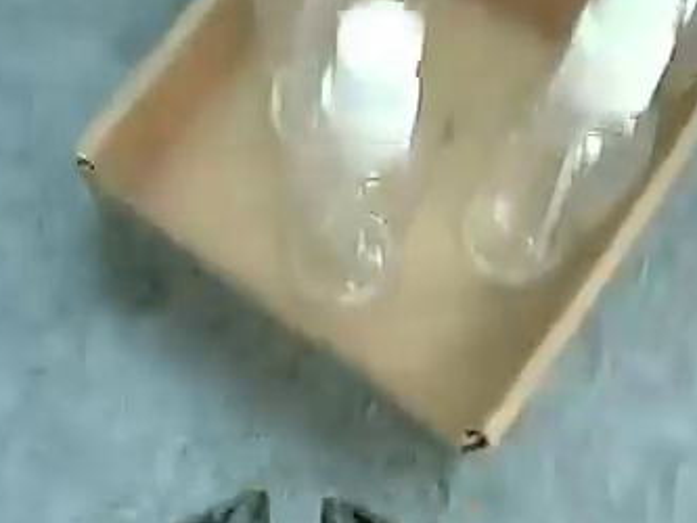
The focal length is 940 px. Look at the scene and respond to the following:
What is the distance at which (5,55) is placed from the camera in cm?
34.1

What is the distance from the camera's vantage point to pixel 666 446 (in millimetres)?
308

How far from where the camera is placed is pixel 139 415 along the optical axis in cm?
30.6

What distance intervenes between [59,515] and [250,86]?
159mm

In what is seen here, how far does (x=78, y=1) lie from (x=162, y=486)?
0.576 ft

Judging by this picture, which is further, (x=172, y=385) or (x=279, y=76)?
(x=279, y=76)

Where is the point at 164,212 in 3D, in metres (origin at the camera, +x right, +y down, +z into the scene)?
(-0.062, -0.016, 0.324)

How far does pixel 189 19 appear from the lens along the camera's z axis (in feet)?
0.99

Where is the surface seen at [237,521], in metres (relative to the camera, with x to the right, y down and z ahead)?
(-0.013, 0.031, 0.111)

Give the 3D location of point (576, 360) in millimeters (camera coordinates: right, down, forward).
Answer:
(77, 34, 316)

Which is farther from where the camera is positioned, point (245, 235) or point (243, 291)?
point (245, 235)

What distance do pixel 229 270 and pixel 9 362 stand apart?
86 millimetres

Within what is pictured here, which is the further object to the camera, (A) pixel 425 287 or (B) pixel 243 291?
(A) pixel 425 287

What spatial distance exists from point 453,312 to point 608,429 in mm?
65

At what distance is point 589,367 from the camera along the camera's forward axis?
316 millimetres

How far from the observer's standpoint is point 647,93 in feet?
0.71

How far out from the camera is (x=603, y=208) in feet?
0.98

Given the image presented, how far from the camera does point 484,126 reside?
0.34 metres

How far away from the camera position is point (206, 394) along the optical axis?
0.31 m

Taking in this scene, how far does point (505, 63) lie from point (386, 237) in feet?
0.26

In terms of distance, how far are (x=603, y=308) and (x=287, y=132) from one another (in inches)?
4.92
